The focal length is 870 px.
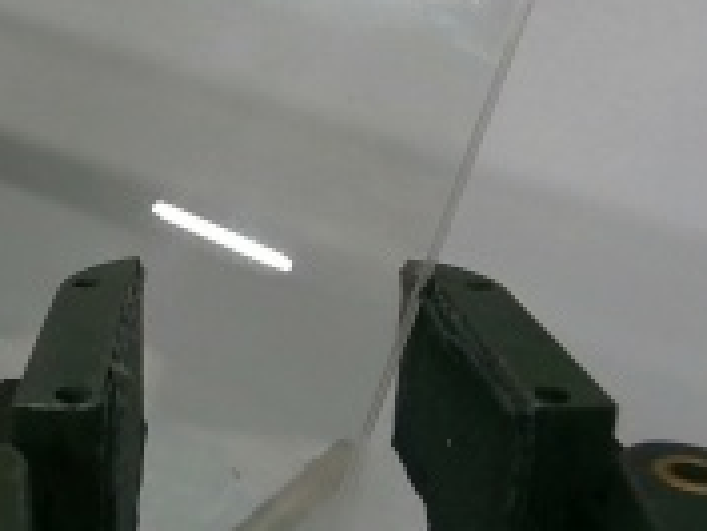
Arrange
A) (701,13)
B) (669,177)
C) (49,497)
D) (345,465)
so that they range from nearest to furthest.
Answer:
(49,497)
(345,465)
(669,177)
(701,13)

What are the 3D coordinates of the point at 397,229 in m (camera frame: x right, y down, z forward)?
(0.009, -0.008, 0.204)

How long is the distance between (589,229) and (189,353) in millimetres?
94

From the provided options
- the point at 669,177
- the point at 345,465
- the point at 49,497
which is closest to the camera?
the point at 49,497

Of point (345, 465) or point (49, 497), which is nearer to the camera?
point (49, 497)

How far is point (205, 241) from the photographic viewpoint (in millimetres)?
200

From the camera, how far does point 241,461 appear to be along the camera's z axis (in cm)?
16.7

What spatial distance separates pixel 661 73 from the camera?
24.2cm

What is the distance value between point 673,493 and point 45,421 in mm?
51

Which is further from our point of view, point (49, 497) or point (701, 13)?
point (701, 13)

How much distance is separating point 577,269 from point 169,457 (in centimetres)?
9.7

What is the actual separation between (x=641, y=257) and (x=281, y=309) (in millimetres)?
79

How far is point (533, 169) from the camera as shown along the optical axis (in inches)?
8.61

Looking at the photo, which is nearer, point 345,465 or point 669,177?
point 345,465

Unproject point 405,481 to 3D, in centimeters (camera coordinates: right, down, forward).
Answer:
(0.9, 4.0, 16.6)

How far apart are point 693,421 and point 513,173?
70 mm

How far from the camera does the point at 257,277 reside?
19.5cm

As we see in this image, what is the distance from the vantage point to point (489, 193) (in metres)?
0.213

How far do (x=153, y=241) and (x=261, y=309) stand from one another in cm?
3.2

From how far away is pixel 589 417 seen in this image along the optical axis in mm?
77

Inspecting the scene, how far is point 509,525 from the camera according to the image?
0.255ft

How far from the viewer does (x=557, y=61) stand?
0.801 feet

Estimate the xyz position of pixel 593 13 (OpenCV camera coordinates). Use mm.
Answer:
(65, -70, 257)
